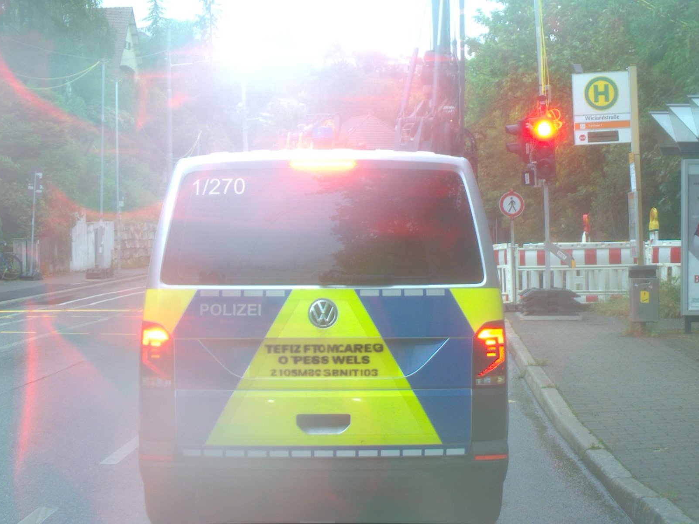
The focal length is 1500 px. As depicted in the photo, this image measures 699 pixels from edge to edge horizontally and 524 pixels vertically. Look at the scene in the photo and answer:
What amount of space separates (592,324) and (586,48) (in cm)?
1366

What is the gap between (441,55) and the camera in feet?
189

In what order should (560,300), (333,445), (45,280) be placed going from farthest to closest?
(45,280), (560,300), (333,445)

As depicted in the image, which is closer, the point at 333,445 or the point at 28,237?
the point at 333,445

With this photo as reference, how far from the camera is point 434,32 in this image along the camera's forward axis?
190ft

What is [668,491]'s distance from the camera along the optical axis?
27.8 ft

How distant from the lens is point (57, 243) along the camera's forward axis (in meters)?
43.0

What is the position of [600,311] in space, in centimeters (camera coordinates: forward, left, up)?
(2415, -404, -80)

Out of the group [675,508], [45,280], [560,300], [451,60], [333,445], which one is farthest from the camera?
[451,60]

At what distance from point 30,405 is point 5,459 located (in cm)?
340

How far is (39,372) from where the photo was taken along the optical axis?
52.2 ft

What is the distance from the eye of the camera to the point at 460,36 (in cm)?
5794

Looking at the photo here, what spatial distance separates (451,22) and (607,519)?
51.2 metres

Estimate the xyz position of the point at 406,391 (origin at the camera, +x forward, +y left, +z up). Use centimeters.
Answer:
(699, -26, -60)

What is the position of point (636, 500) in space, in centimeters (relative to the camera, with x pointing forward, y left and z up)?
(838, -160, -132)

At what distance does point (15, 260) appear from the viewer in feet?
121

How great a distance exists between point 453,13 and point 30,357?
42.4m

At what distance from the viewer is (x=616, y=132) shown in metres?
19.1

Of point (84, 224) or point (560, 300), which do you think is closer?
point (560, 300)

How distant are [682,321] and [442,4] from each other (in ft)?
123

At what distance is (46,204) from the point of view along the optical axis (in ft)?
142

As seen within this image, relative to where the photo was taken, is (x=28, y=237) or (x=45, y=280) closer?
(x=45, y=280)

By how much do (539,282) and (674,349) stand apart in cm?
926
